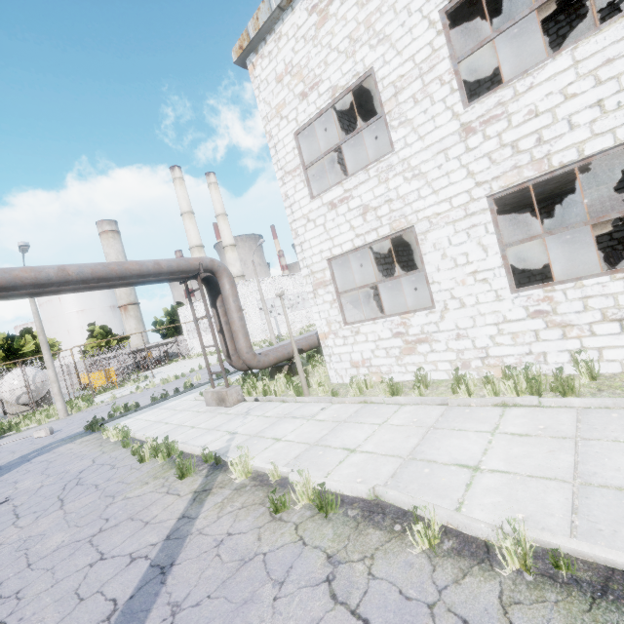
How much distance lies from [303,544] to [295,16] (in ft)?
39.7

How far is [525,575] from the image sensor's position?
2572 mm

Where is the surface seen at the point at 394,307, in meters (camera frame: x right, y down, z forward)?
(3.65, -0.19, 13.81)

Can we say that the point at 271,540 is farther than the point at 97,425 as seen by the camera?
No

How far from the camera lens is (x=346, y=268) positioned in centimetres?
1171

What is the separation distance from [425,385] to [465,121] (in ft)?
19.3

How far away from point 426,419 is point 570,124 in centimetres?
589

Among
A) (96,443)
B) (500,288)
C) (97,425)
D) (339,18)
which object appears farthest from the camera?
(97,425)

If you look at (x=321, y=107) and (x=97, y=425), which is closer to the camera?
(x=321, y=107)

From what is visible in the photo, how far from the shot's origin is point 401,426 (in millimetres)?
5805

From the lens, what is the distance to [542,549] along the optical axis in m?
2.76

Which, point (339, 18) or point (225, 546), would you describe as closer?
point (225, 546)

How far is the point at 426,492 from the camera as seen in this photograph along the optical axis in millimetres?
3879

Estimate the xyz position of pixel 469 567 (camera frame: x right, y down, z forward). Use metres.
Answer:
(1.40, 2.27, 2.77)

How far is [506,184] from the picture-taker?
629 centimetres

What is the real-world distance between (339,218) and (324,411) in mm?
5349

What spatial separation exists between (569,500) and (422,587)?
181cm

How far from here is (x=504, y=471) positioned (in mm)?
3893

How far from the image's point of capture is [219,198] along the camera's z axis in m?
60.4

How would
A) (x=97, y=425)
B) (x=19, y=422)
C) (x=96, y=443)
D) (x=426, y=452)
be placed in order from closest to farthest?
(x=426, y=452) → (x=96, y=443) → (x=97, y=425) → (x=19, y=422)

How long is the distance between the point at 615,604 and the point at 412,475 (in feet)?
7.31

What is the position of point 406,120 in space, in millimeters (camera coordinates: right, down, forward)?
(2210, -4500, 7328)

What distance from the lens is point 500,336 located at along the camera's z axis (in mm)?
6859
